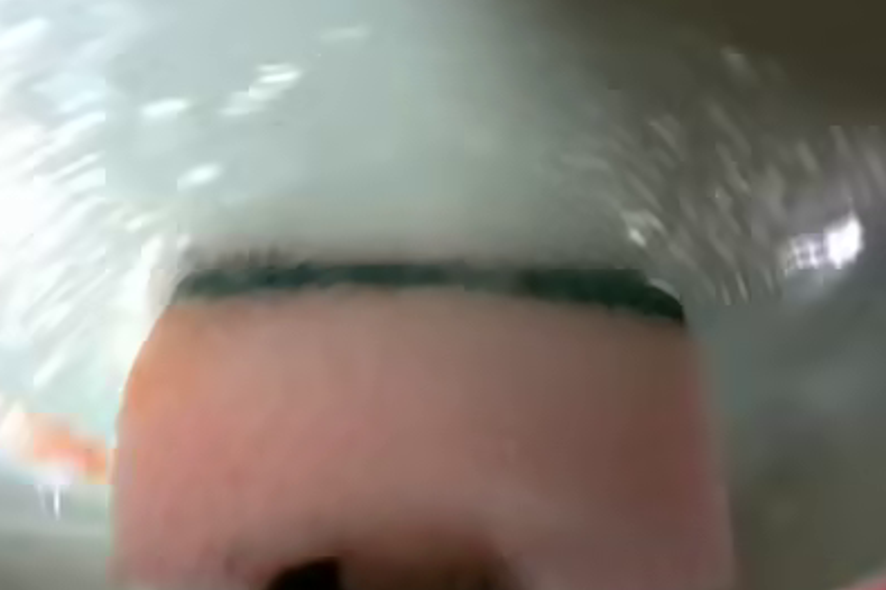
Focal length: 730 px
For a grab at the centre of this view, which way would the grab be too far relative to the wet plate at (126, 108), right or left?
right
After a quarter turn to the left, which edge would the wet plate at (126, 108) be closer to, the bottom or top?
bottom
